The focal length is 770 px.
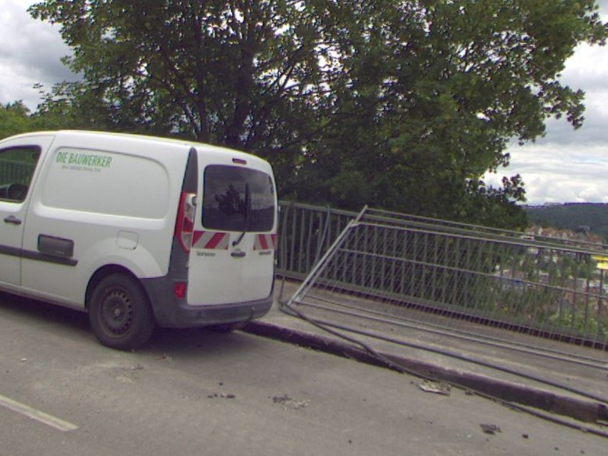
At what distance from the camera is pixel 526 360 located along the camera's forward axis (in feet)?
26.1

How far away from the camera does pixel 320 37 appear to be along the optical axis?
14.3 metres

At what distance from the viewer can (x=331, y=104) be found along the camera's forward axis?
14976mm

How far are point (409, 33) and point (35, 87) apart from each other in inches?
277

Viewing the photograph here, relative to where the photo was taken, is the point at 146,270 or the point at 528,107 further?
the point at 528,107

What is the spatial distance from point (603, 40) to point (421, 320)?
5327mm

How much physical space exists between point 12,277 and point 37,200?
2.47 ft

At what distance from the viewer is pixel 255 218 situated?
6.92 m

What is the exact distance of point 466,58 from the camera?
12645mm

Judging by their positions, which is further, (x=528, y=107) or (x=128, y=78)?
(x=128, y=78)

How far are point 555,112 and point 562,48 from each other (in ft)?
7.59

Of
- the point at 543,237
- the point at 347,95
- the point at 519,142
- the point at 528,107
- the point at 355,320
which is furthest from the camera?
the point at 347,95

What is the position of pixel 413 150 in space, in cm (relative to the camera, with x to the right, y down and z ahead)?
(156, -109, 1131)

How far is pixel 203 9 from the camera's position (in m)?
12.8

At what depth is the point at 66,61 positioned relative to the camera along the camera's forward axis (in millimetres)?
17379

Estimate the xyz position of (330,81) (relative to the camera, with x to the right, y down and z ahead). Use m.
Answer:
(0.51, -2.87, 15.69)

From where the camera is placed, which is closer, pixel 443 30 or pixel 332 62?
pixel 443 30

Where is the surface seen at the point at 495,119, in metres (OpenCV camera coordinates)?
(3.48, -1.92, 14.41)

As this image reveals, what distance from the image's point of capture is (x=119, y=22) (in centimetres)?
1319

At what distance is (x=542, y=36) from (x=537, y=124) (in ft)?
5.08

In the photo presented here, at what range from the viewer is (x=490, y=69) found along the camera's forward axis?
12207 millimetres

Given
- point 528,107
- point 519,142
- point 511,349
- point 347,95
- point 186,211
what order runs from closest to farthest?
1. point 186,211
2. point 511,349
3. point 528,107
4. point 519,142
5. point 347,95

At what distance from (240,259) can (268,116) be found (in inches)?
350
